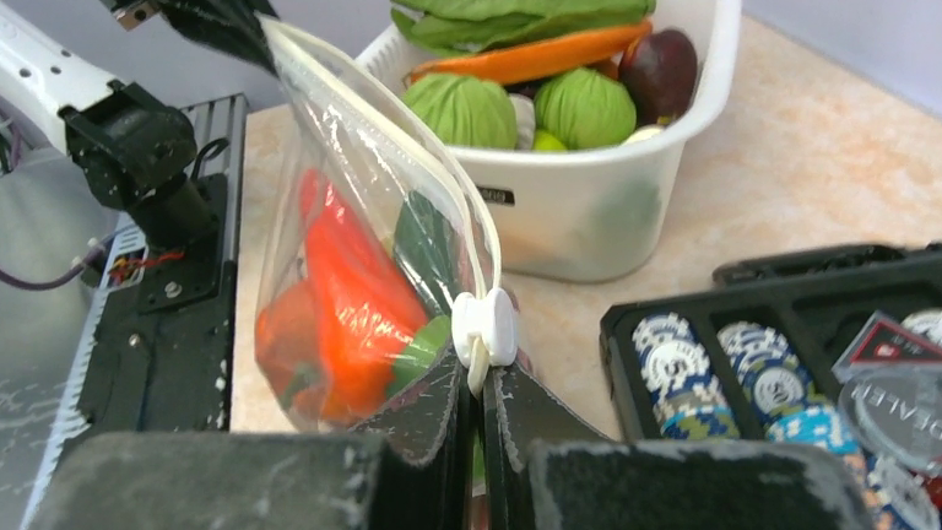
Input: The white basket located at (579, 201) — how far ahead of the fingertips along the approach axis? In inches, please. Roughly is fine. Number only.
Output: 7
Input: Where's the white basket located at (579, 201) relative to the claw, left or right?
Output: right
Input: Hey, is the pale vegetable located at (460, 103) within 5 inches of your fingertips right now?
Output: no
